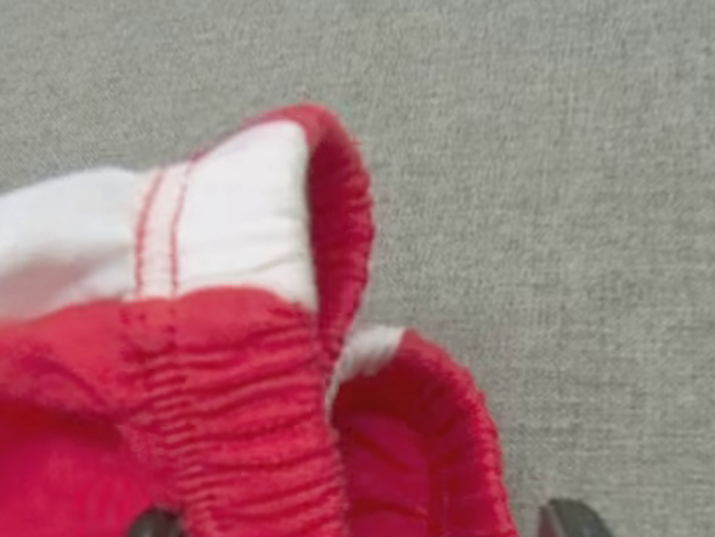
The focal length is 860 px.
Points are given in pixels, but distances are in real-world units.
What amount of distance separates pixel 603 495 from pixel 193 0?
184 mm

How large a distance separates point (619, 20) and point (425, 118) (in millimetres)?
45

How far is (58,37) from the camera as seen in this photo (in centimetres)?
25.6

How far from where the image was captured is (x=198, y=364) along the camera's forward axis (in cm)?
8.7

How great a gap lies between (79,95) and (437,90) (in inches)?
3.88

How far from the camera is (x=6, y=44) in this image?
0.263 m

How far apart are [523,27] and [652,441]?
106 mm

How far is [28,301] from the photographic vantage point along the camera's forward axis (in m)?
0.101

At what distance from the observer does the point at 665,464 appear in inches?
4.56

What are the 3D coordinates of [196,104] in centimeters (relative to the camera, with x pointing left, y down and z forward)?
(3.8, -3.8, 21.0)

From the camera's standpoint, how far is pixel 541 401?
0.418 feet

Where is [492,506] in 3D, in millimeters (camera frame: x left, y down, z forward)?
(-17, 31, 108)

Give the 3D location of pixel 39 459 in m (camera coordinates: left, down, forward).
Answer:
(0.044, 0.026, 0.116)

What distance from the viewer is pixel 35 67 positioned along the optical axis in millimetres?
247

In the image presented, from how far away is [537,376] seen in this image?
0.428ft

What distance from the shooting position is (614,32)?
0.600 feet
